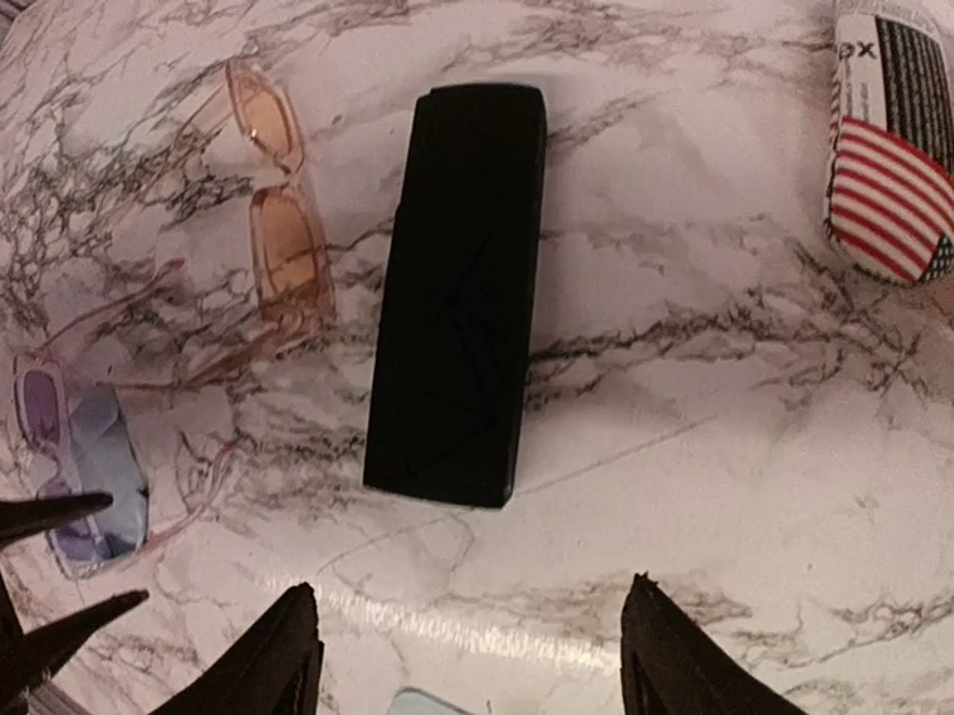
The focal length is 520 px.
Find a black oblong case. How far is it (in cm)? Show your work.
Pixel: (462, 264)
Endpoints: (387, 283), (532, 299)
Span in the image = √((532 - 387)² + (299 - 283)²) = 146 px
Real span ≈ 5.6 cm
Distance = focal length × real span / span in the image = 520 × 5.6 / 146 = 19.9 cm
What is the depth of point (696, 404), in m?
0.188
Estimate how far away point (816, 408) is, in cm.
17.5
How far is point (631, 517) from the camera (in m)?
0.190
